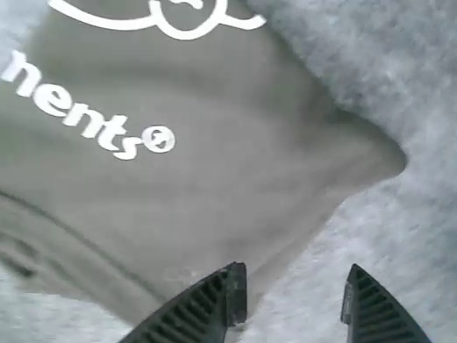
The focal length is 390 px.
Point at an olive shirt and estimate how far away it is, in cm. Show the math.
Location: (162, 175)
Opposite edges: (28, 40), (275, 278)
Apparent size = √((275 − 28)² + (278 − 40)²) = 343 px
Physical size ≈ 16.9 cm
Depth = focal length × physical size / apparent size = 390 × 16.9 / 343 = 19.2 cm
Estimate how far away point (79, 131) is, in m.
0.20
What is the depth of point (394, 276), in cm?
22.5
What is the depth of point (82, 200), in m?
0.21
